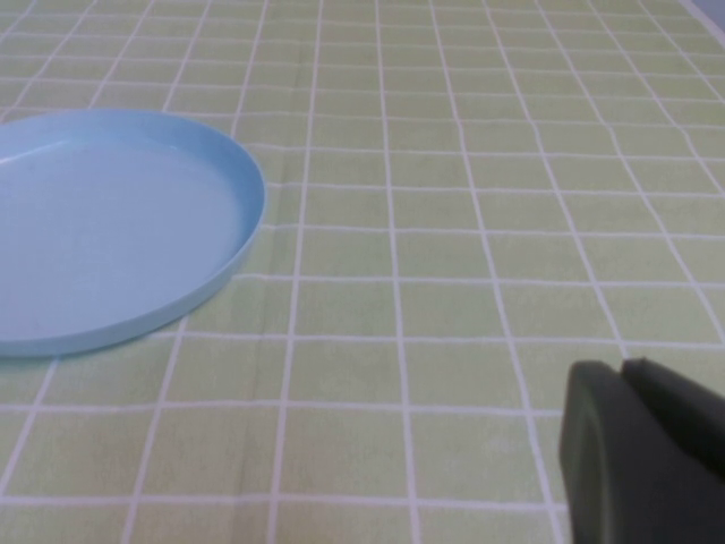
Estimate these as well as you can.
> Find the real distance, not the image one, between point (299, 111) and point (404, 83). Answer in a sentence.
The distance of point (299, 111) from point (404, 83) is about 0.086 m.
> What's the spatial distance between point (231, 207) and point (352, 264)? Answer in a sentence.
A straight line from point (231, 207) to point (352, 264) would be 0.078 m long.
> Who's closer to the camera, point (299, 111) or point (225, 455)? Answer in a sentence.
Looking at point (299, 111) and point (225, 455), the camera sits closer to point (225, 455).
